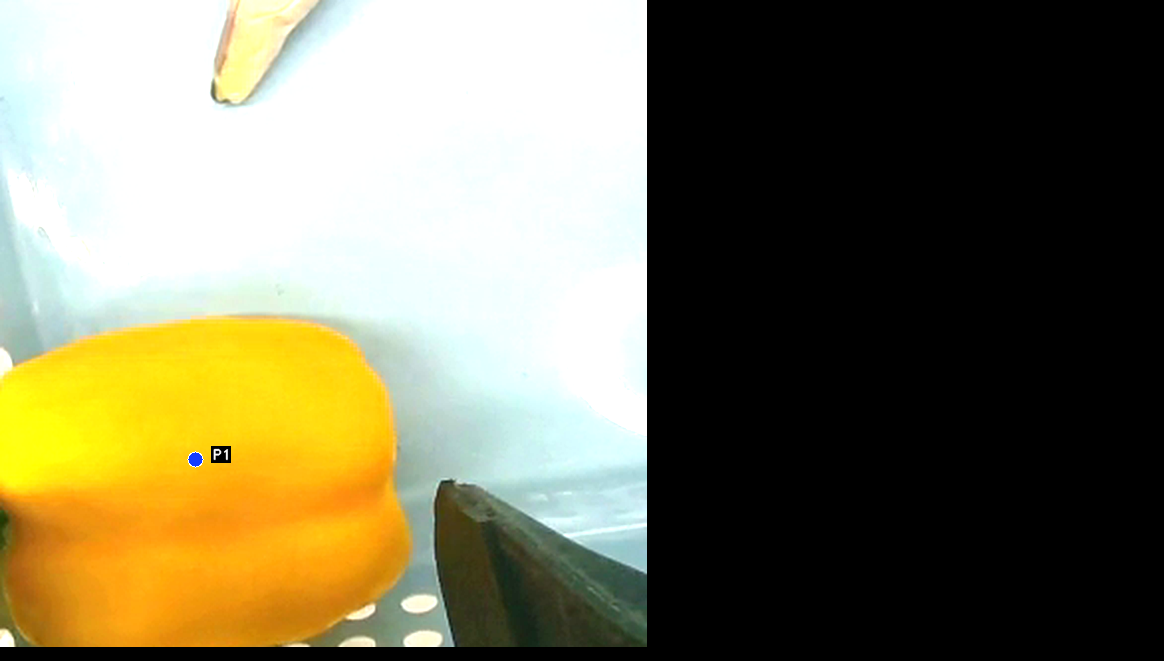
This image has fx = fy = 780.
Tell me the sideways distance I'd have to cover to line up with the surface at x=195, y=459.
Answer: It's 0.1 inches to the left.
